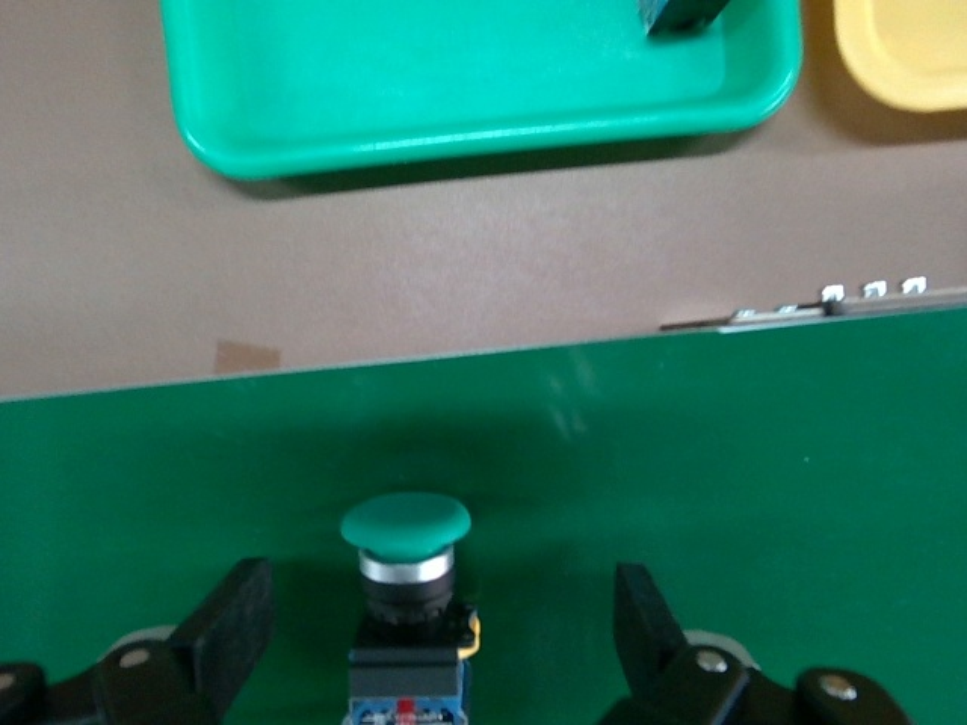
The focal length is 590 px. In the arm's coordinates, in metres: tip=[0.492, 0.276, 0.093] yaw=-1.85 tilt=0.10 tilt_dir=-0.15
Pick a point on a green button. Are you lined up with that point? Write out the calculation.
Green button: at (404, 604)
Spot straight below the gripper: (449, 574)
Offset right in the picture ≈ -0.012 m
Offset up in the picture ≈ -0.008 m
Picture right, in the arm's axes = (cos(yaw), sin(yaw)) = (cos(-1.85), sin(-1.85)) = (-0.276, -0.961)
Picture up, in the arm's axes = (-sin(yaw), cos(yaw)) = (0.961, -0.276)
Move = offset right × picture right + offset up × picture up = -0.012 × (-0.276, -0.961) + (-0.008) × (0.961, -0.276) = (-0.004, 0.014) m
Goal = tip + move = (0.492, 0.276) + (-0.004, 0.014) = (0.488, 0.290) m
Distance to move = √((-0.004)² + 0.014²) = 0.015 m
Lined up (within 0.02 m)? 0.015 < 0.02, so yes
